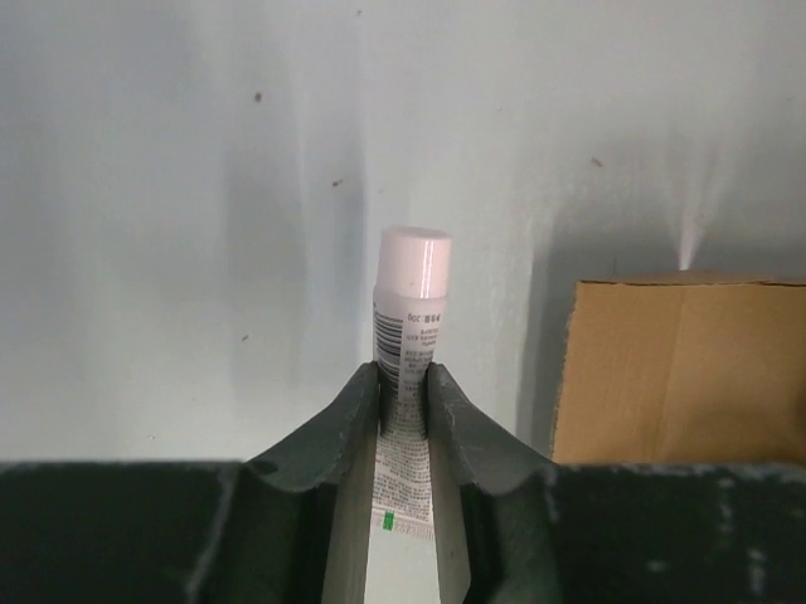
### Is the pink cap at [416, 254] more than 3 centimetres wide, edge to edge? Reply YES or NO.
NO.

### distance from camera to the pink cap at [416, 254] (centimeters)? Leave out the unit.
12.7

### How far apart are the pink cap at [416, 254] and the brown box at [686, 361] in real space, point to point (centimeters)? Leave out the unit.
15.3

